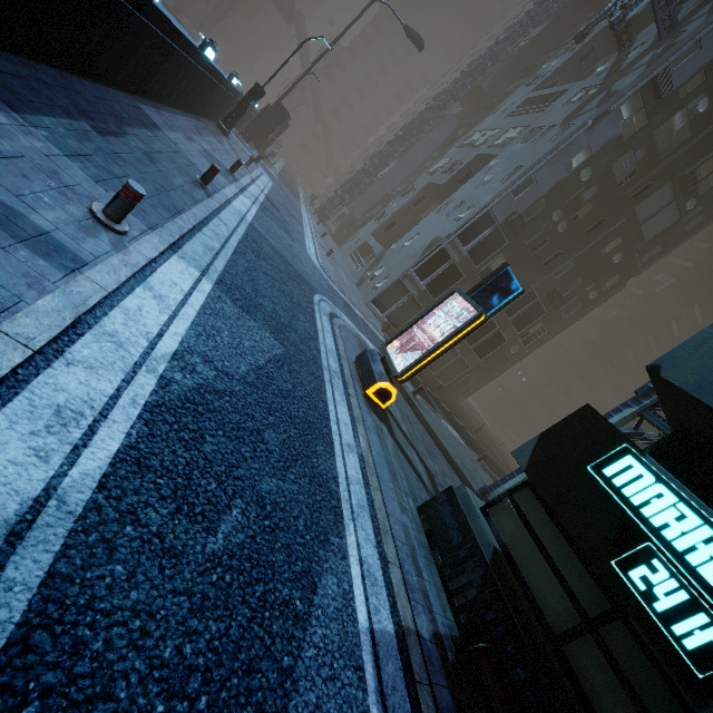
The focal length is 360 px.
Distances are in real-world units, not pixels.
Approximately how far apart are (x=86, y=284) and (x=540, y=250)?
24700 mm

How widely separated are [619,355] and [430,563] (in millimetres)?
53307

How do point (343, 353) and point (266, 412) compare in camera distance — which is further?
point (343, 353)

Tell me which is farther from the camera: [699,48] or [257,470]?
[699,48]

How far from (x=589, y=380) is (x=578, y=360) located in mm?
3217

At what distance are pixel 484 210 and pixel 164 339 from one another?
19110mm

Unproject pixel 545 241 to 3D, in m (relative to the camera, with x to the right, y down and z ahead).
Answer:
(11.94, -7.29, 22.55)

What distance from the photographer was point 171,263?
527 cm

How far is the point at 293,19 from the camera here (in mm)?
57562

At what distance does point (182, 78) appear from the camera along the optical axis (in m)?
11.2

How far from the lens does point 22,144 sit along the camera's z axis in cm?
416

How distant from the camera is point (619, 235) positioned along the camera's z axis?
21.3 m

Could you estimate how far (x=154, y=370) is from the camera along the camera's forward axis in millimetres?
3529

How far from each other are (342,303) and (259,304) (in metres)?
8.18

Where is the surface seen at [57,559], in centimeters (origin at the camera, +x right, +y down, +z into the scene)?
(-166, 113, 198)

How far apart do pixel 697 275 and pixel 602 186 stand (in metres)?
35.7

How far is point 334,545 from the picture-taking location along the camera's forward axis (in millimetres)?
4062

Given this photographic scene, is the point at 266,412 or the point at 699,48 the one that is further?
the point at 699,48

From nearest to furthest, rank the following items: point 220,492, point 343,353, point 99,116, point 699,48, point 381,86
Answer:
point 220,492, point 99,116, point 343,353, point 699,48, point 381,86

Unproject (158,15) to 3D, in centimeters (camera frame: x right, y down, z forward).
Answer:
(-439, -759, 792)

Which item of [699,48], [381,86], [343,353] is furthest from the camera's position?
[381,86]

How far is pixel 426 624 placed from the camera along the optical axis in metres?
4.44

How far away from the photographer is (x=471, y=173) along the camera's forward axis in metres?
25.5
